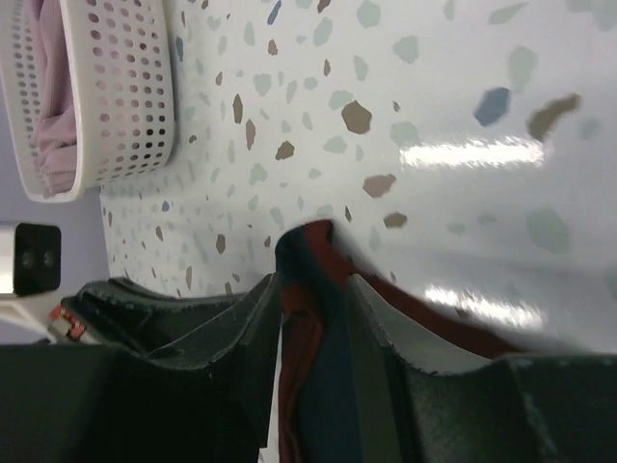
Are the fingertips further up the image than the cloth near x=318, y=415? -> Yes.
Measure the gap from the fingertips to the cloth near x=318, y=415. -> 149mm, roughly.
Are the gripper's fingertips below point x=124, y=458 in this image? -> No.
